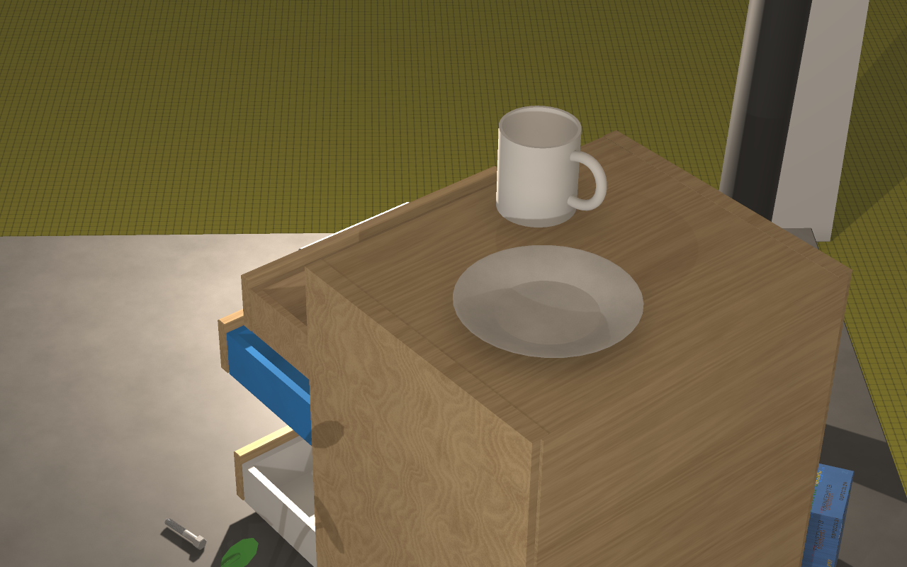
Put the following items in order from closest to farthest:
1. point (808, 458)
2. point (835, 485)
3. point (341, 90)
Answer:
point (808, 458) → point (835, 485) → point (341, 90)

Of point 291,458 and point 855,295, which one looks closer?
point 291,458

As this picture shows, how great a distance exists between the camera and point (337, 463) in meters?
1.72

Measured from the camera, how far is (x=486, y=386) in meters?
1.49

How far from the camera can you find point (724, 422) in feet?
5.27

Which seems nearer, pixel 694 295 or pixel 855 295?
pixel 694 295

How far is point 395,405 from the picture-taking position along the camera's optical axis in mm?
1588

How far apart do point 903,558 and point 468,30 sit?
262.4 centimetres

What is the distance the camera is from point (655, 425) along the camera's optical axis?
1534 millimetres

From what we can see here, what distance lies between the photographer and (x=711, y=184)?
3851 mm

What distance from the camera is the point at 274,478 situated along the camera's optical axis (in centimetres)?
199.7

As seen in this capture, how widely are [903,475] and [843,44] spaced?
2.716 ft

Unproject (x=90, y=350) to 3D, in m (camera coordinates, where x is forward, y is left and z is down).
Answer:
(2.236, 0.442, 0.082)

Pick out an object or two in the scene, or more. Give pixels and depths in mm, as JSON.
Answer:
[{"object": "plate", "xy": [548, 301], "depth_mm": 1581}]

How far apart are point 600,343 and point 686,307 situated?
108 mm

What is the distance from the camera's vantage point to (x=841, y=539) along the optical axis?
6.376ft

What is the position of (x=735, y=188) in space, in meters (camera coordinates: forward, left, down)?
(1.951, -0.299, -0.100)

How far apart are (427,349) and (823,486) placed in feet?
1.79
